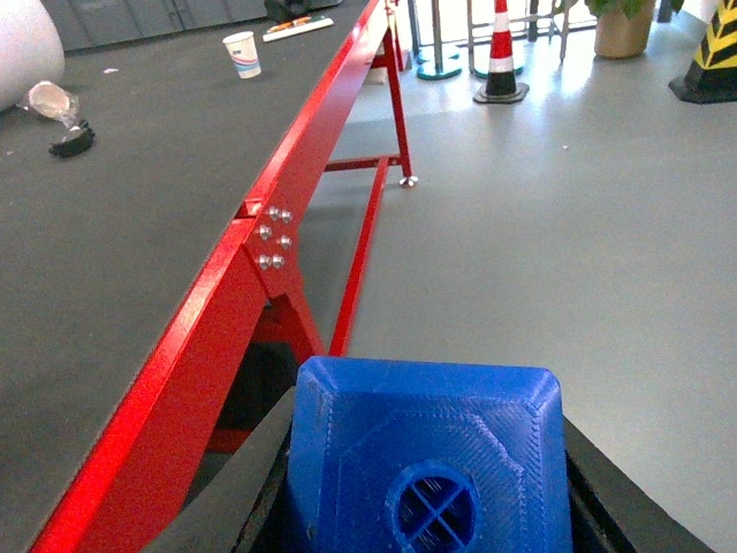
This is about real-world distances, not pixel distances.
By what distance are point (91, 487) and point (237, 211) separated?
38.2cm

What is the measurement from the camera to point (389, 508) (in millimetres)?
63

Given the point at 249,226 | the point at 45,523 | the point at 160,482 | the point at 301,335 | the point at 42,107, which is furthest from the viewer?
the point at 42,107

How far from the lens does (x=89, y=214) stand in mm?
706

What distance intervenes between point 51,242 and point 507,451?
2.552 feet

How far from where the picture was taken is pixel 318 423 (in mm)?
69

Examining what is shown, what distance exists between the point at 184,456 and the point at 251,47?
39.88 inches

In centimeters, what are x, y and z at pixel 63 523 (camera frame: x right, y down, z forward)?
(-22.8, 17.2, 33.4)

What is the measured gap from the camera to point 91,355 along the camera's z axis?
0.461 metres

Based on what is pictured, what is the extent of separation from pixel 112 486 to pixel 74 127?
3.101 feet

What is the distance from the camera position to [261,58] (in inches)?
50.02

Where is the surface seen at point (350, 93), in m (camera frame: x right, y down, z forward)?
(-0.071, -0.479, 1.146)

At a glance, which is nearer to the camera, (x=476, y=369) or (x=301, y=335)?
(x=476, y=369)

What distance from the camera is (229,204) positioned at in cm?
64.9

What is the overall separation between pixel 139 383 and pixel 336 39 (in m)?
1.153

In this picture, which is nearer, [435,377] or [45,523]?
[435,377]

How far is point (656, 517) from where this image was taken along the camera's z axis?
0.216 feet

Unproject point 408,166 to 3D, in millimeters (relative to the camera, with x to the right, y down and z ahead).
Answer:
(138, -580, 2231)

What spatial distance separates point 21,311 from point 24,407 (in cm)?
17.5

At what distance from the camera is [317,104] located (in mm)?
913

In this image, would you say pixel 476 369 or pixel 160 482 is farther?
pixel 160 482

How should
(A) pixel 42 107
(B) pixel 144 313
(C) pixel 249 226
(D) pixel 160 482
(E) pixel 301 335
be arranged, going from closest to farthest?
(D) pixel 160 482 < (B) pixel 144 313 < (C) pixel 249 226 < (E) pixel 301 335 < (A) pixel 42 107

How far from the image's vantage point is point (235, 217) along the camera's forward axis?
24.69 inches
